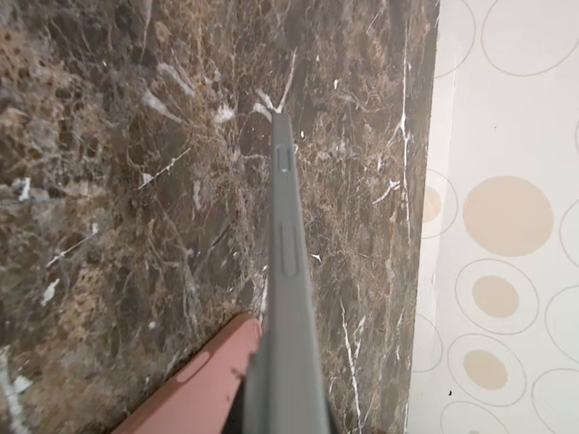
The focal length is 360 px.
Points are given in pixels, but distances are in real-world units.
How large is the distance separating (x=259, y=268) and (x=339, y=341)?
0.161 m

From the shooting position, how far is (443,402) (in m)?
0.622

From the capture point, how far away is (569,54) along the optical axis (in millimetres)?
416

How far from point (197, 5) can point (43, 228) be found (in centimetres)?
12.3

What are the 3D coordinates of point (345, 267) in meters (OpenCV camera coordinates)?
(0.054, 0.044, 0.358)

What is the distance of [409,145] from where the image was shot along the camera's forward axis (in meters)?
0.438

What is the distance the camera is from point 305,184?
0.280 m

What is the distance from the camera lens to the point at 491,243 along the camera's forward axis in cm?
52.0

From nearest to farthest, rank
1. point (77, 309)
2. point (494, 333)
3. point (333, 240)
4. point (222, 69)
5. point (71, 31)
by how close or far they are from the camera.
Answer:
1. point (71, 31)
2. point (77, 309)
3. point (222, 69)
4. point (333, 240)
5. point (494, 333)

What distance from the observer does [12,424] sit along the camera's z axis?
150 millimetres

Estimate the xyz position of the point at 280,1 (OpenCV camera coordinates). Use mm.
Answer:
(-6, -130, 223)

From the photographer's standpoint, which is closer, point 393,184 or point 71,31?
point 71,31

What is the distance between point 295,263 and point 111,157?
0.124 meters

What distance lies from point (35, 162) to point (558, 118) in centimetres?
52.7

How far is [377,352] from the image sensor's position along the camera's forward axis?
1.527ft

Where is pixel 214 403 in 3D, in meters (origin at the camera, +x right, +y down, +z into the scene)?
(-0.047, 0.107, 0.232)

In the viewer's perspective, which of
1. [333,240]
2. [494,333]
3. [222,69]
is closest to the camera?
[222,69]

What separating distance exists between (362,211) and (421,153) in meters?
0.161

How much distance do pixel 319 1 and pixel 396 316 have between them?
0.381 m

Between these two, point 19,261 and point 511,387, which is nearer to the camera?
point 19,261

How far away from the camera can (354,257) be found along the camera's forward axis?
1.215ft

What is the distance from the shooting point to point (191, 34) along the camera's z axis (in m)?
0.178

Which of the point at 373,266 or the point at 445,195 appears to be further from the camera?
the point at 445,195
